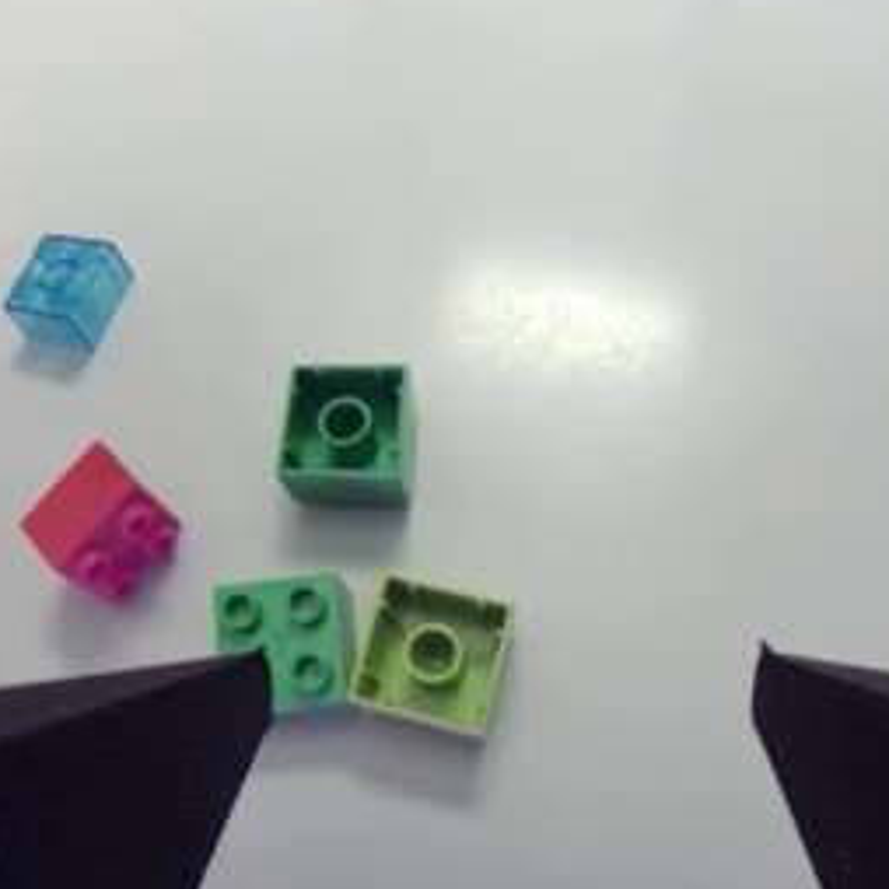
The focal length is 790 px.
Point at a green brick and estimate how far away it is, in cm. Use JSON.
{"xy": [439, 635], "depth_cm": 18.0}
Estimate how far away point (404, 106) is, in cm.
27.4
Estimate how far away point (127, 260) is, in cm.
24.6
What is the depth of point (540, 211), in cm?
25.3
